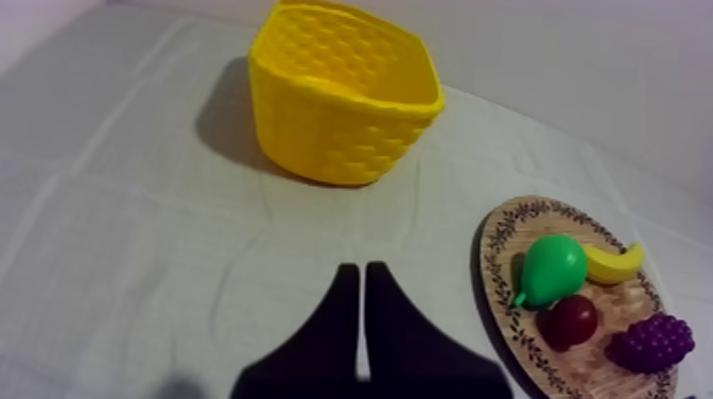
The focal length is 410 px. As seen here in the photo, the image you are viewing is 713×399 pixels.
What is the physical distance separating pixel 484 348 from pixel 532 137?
0.459 m

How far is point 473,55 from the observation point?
2.153ft

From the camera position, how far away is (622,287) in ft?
1.499

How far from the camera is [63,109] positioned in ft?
1.219

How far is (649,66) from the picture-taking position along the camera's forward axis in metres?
0.626

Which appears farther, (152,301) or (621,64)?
(621,64)

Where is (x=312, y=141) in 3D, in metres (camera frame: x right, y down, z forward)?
(-0.038, -0.053, 0.358)

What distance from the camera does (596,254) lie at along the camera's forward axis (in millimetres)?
440

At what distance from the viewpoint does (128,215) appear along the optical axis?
0.314 metres

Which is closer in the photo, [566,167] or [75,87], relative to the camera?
[75,87]

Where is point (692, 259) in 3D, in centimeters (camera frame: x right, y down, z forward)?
(65.6, 11.1, 59.5)

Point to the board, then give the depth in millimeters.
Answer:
(498,256), 408 millimeters

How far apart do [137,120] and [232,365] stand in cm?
29.3

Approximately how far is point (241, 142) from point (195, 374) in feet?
0.839

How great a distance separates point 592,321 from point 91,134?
1.764ft

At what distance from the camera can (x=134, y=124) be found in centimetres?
39.3

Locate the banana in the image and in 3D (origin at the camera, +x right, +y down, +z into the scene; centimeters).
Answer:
[615,264], at (32.4, 7.8, 43.3)

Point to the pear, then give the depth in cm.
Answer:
(553, 269), 36.2 cm

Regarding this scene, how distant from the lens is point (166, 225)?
0.321 m

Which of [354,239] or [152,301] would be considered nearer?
[152,301]
